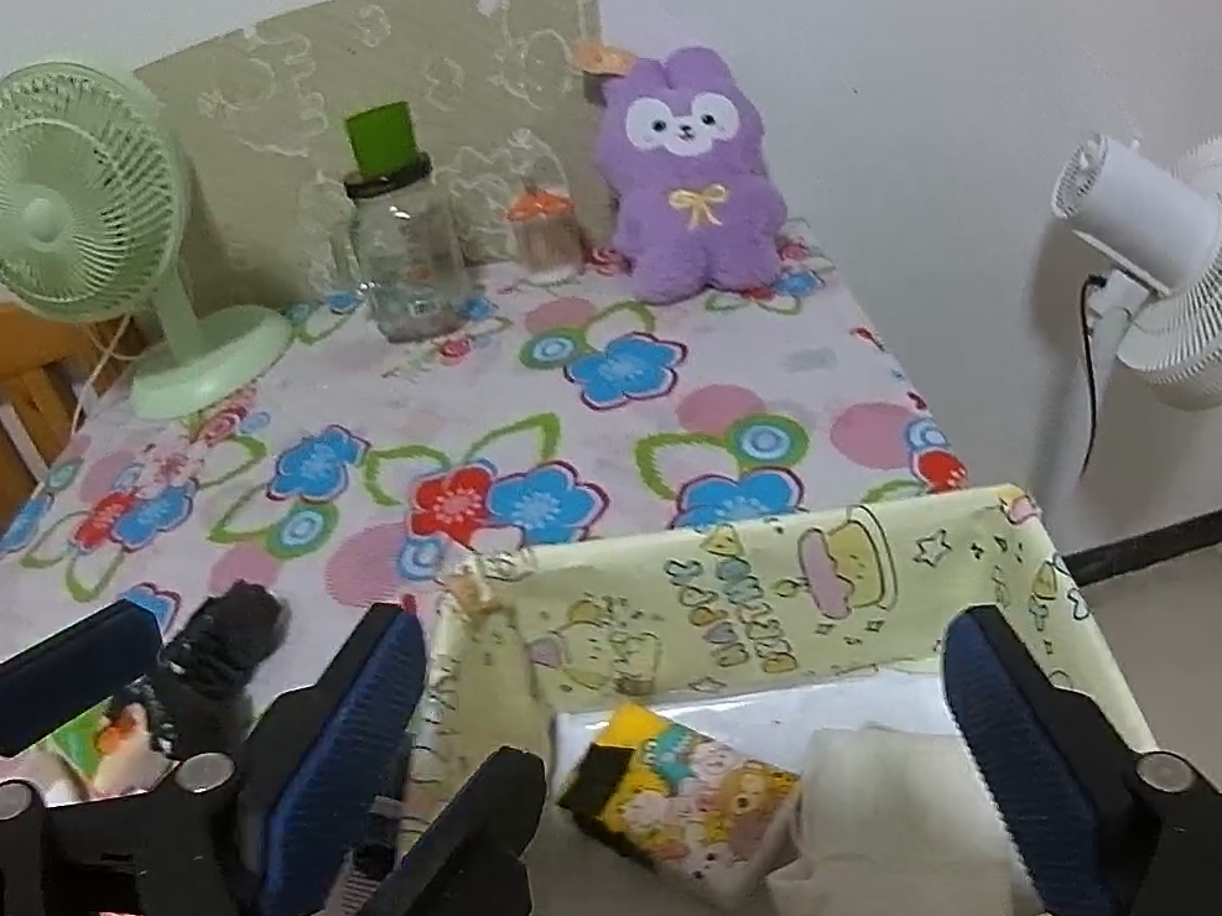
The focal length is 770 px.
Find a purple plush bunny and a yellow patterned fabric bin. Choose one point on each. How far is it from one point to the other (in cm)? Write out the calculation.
Purple plush bunny: pixel (677, 152), depth ≈ 57.2 cm
Yellow patterned fabric bin: pixel (540, 633), depth ≈ 25.9 cm
Offset across the image ≈ 28.4 cm
Depth offset = 57.2 − 25.9 = 31.3 cm
Straight-line distance = √(offset across the image² + depth offset²) = √(28.4² + 31.3²) = 42.3 cm
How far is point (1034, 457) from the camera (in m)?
0.961
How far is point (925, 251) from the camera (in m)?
0.771
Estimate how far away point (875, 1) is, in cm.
61.9
